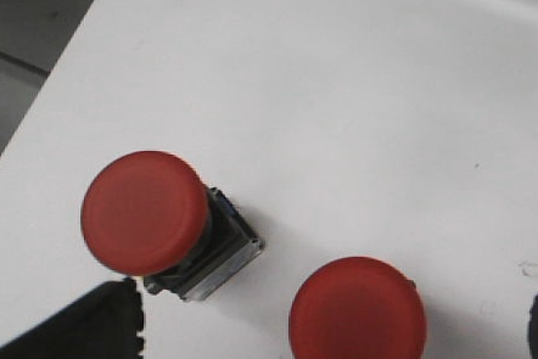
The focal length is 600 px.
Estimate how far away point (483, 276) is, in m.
0.24
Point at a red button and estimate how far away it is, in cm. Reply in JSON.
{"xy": [358, 313], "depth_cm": 16.7}
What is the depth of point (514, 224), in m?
0.24
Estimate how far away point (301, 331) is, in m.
0.17
